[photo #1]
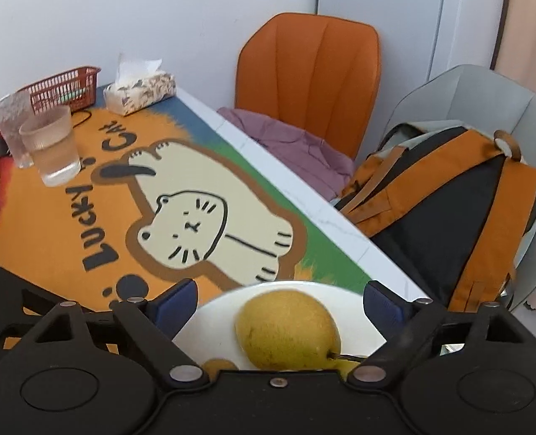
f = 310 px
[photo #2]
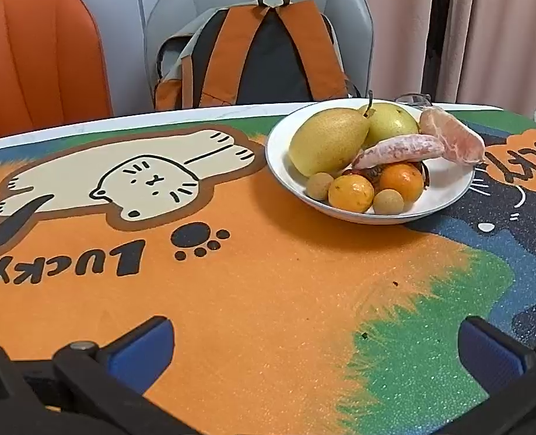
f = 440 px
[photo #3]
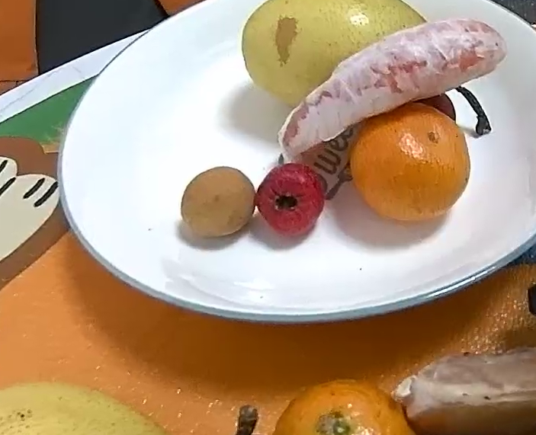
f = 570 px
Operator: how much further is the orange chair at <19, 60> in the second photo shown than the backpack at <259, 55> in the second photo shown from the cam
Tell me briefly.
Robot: The orange chair at <19, 60> in the second photo shown sits 166 mm further back.
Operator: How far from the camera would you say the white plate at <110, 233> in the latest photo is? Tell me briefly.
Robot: The depth is 196 mm.
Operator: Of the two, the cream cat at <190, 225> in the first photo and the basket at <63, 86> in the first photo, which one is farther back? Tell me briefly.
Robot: The basket, it's more distant.
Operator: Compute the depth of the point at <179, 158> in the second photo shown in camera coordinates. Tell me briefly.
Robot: I'd estimate 493 mm.
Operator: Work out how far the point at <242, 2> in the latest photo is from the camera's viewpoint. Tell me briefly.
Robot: It's 281 mm away.
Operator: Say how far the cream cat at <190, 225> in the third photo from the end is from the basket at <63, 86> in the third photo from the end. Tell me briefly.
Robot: I get 572 mm.
